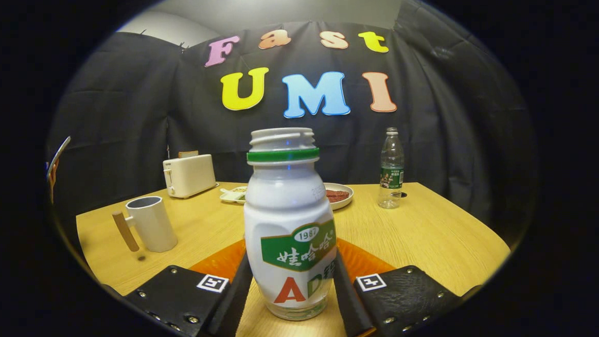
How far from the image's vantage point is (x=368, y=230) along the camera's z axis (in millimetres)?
301

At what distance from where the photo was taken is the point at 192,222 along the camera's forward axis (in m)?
0.363

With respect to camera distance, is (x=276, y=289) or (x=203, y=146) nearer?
(x=276, y=289)

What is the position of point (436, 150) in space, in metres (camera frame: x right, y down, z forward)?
(0.760, -0.120, 0.704)

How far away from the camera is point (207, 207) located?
19.27 inches

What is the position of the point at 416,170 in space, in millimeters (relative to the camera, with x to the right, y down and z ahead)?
(665, 9, 793)

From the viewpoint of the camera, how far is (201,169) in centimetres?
67.0

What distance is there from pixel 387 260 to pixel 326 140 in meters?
0.780

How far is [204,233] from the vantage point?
1.018ft

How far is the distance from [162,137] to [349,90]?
57.22 inches

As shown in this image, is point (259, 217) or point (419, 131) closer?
point (259, 217)

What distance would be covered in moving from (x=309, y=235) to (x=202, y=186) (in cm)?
73.1

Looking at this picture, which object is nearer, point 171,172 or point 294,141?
point 294,141

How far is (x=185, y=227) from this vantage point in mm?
330

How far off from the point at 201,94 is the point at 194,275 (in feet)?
4.460

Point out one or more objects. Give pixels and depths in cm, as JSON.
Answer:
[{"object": "wooden table", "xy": [423, 232], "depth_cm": 23.8}]

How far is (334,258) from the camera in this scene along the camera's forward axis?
99mm

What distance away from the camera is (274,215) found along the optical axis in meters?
0.081
